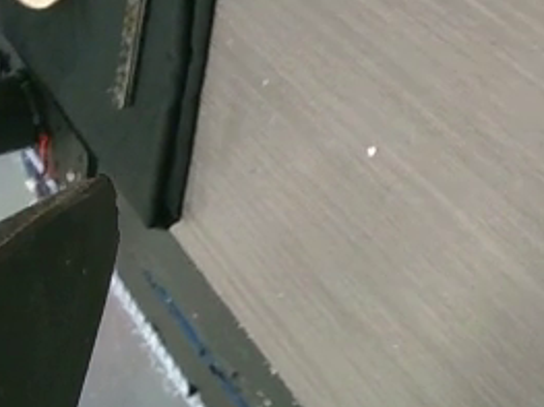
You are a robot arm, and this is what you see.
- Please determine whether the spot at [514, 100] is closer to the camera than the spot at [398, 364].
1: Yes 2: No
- 1
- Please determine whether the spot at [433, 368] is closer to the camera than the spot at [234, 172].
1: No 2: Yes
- 2
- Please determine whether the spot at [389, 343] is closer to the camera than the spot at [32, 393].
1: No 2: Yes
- 1
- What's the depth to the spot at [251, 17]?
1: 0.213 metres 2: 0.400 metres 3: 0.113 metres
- 2
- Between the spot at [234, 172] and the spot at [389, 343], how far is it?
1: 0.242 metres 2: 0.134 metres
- 2
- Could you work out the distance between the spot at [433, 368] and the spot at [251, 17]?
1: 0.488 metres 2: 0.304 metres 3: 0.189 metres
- 3
